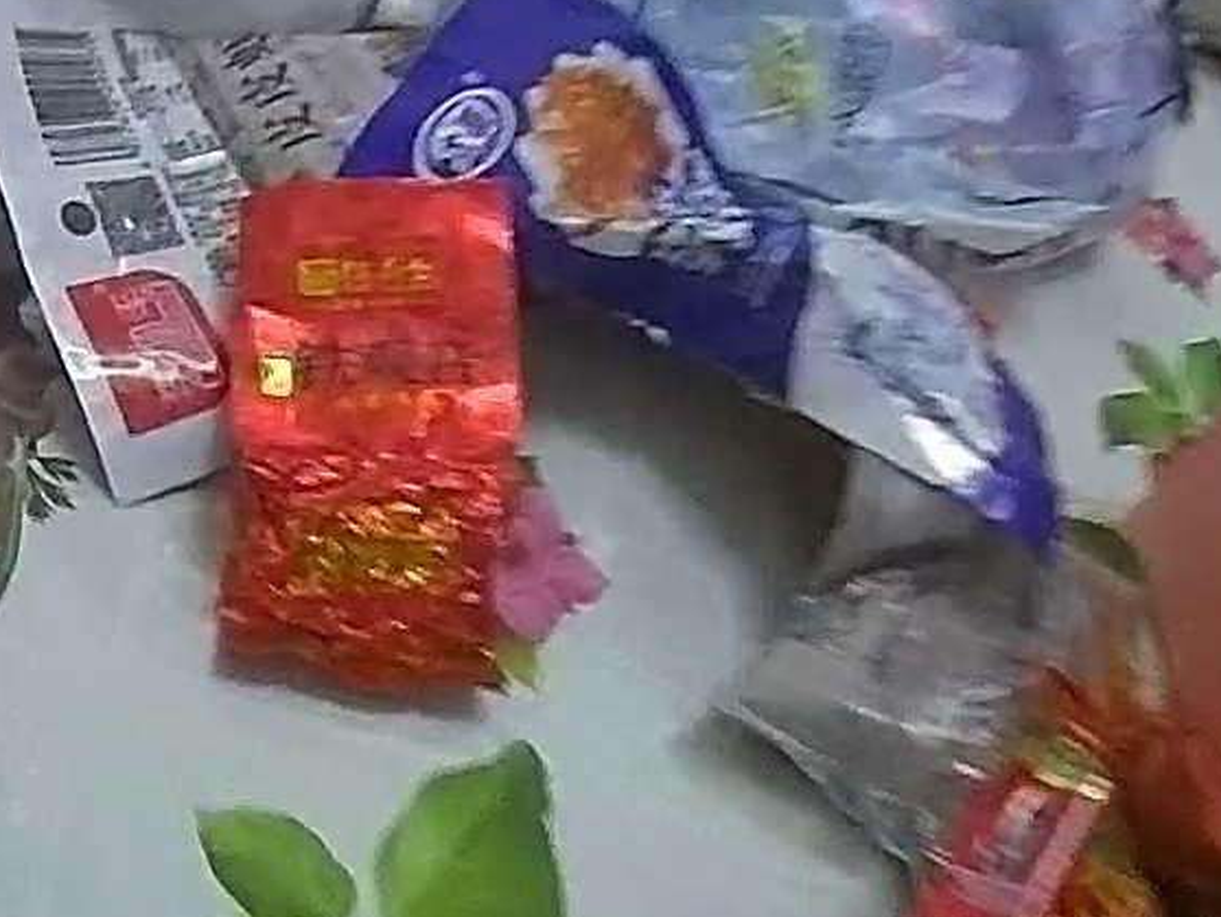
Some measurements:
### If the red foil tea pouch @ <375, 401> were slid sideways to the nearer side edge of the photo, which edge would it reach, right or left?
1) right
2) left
2)

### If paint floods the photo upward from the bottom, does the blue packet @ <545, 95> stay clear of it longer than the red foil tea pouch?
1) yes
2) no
1)

